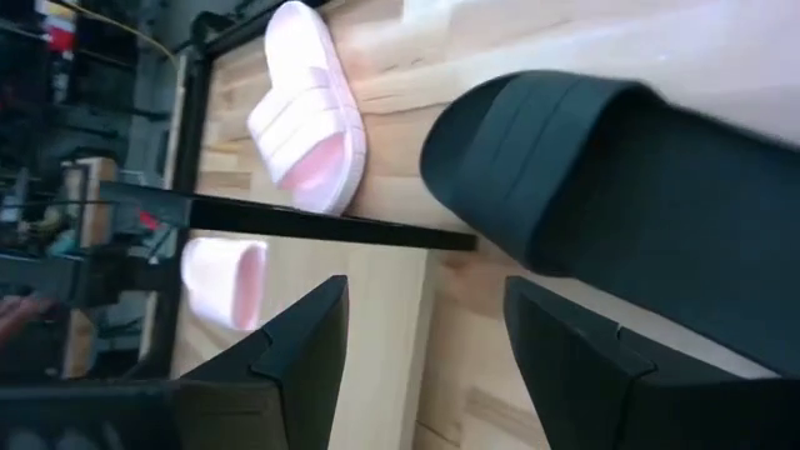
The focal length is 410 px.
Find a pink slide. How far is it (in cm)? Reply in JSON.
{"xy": [304, 120], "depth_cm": 34.0}
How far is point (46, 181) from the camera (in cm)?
217.2
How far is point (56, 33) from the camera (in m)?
3.322
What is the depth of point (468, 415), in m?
0.259
